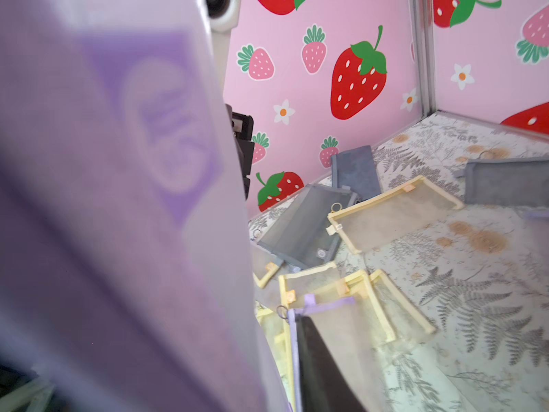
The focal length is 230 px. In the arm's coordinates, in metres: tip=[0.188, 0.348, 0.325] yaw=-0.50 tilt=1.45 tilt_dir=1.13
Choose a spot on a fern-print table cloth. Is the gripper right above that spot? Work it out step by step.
Fern-print table cloth: at (491, 278)
Where the gripper would land: below the image
Offset right in the image: about 0.222 m
Offset up in the image: about 0.174 m
Image right, in the arm's axes = (cos(yaw), sin(yaw)) = (cos(-0.50), sin(-0.50)) = (0.878, -0.479)
Image up, in the arm's axes = (-sin(yaw), cos(yaw)) = (0.479, 0.878)
Move = offset right * image right + offset up * image up = 0.222 * (0.878, -0.479) + 0.174 * (0.479, 0.878) = (0.278, 0.046) m
New position = tip + move = (0.188, 0.348) + (0.278, 0.046) = (0.466, 0.394) m
Length of the move = sqrt(0.278^2 + 0.046^2) = 0.282 m
Lined up (within 0.02 m)? 0.282 >= 0.02, so no
